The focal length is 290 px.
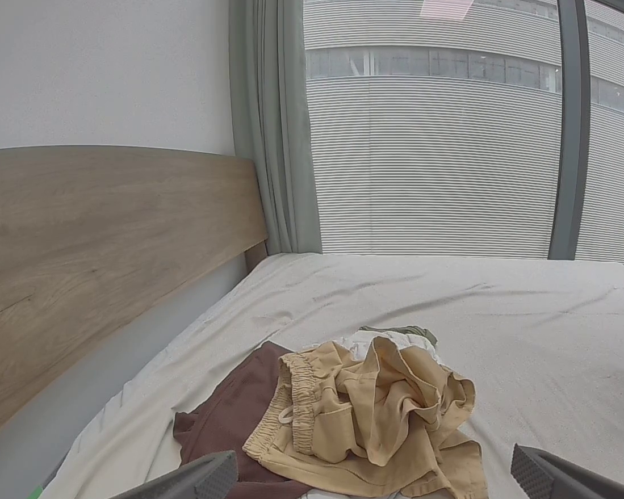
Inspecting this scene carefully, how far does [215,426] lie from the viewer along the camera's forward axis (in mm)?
342

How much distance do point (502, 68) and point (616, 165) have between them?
80.9 cm

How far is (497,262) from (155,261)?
1321 millimetres

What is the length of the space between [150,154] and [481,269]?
3.989ft

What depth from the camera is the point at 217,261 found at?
1026 mm

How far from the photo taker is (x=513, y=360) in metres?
0.487

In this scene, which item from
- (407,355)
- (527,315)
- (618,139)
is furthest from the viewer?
(618,139)

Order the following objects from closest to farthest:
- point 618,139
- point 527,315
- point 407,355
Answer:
point 407,355, point 527,315, point 618,139

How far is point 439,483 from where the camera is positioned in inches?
9.94

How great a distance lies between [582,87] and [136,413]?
6.788 feet

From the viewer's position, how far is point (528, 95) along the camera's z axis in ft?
4.002

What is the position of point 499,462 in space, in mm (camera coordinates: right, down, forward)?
(250, 285, 278)

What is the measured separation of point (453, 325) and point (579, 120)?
136.5cm

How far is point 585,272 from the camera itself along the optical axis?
38.67 inches

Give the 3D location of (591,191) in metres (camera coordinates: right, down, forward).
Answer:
(1.440, -0.388, 1.136)

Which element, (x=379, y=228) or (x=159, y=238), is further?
(x=379, y=228)

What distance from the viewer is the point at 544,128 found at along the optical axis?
1233 mm

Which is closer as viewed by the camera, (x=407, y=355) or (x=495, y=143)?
(x=407, y=355)

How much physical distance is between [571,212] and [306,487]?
1708 mm

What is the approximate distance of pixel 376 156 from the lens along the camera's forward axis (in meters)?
1.452

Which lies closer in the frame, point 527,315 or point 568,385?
point 568,385

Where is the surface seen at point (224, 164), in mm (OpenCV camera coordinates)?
(-345, -338, 1165)

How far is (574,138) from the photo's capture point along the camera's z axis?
1124 mm
